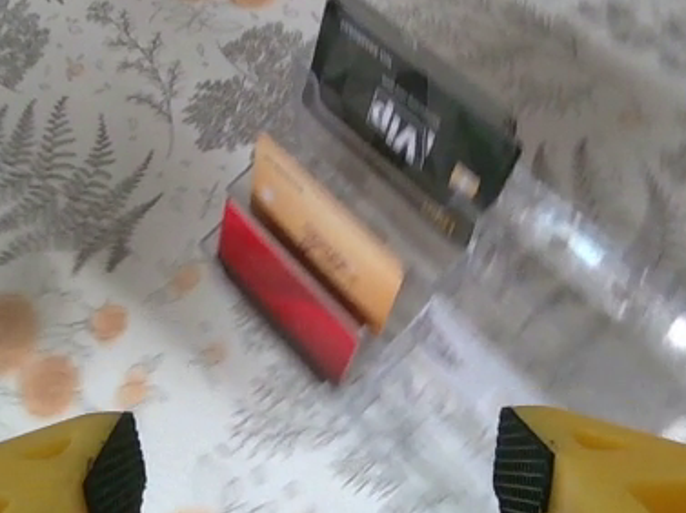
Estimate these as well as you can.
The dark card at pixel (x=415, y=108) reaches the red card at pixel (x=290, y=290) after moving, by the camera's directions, 46 millimeters to the left, 72 millimeters down and 46 millimeters forward.
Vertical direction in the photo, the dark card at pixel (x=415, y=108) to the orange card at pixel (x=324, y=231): down.
